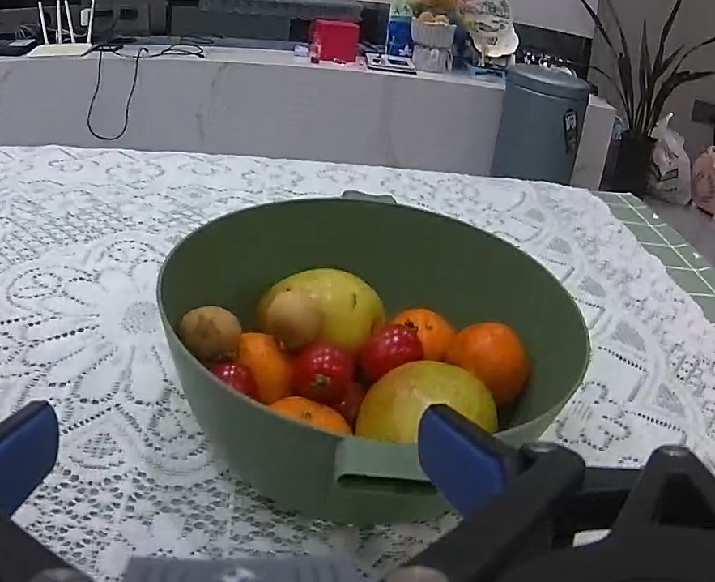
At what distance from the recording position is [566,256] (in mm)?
526

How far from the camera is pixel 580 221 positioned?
60.4 centimetres

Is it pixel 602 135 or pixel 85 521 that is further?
pixel 602 135

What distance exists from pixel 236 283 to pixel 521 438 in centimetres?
18.5

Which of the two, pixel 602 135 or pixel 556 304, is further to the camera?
pixel 602 135

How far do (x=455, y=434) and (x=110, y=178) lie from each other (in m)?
0.530

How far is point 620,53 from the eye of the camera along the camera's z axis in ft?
6.292

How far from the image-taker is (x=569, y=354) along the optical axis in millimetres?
270

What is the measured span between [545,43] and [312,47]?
0.828 m

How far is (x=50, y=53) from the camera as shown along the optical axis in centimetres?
161.4

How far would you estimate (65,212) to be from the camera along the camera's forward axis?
47.9 centimetres

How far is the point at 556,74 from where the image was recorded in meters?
1.604

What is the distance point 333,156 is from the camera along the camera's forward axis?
6.021 ft

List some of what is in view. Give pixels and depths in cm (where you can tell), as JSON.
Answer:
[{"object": "green bowl", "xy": [372, 279]}, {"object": "long white ledge", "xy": [167, 92], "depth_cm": 168.2}, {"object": "white lace cover", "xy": [6, 269]}]

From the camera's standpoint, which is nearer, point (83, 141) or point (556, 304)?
point (556, 304)

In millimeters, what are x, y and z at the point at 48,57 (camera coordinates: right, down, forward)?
(-920, -716, 1579)

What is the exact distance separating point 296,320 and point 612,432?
0.650 ft

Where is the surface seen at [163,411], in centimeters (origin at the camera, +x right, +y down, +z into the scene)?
(-9.9, 6.3, 30.0)
